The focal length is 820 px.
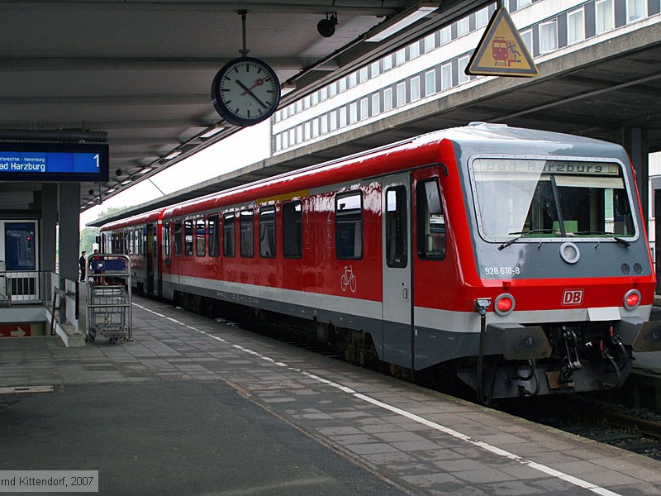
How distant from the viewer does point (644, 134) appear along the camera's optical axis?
860 inches

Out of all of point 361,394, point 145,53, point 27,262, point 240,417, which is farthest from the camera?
point 27,262

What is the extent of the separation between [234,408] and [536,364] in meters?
3.32

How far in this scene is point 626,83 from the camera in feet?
52.4

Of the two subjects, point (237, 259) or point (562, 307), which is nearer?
point (562, 307)

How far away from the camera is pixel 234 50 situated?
38.3 feet

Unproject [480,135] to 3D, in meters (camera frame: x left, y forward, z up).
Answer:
(-1.71, 9.36, 1.28)

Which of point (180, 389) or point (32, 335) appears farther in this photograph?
point (32, 335)

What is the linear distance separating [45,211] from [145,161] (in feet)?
15.4

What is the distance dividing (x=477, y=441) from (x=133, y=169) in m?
21.2

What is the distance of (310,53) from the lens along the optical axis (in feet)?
39.6

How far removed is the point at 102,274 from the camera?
608 inches

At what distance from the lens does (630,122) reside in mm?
21219

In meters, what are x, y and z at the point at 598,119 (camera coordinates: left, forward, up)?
(-6.77, 20.68, 3.24)

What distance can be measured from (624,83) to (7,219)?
14385 millimetres

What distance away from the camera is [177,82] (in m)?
13.3

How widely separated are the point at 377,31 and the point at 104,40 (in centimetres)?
359

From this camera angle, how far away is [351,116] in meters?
56.3

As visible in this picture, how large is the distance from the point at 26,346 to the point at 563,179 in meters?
9.35

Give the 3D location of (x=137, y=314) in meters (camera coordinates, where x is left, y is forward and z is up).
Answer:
(4.93, 20.98, -1.70)

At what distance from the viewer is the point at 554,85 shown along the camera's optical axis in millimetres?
16067

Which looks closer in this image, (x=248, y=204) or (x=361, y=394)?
(x=361, y=394)

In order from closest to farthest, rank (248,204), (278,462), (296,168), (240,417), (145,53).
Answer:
(278,462), (240,417), (145,53), (248,204), (296,168)
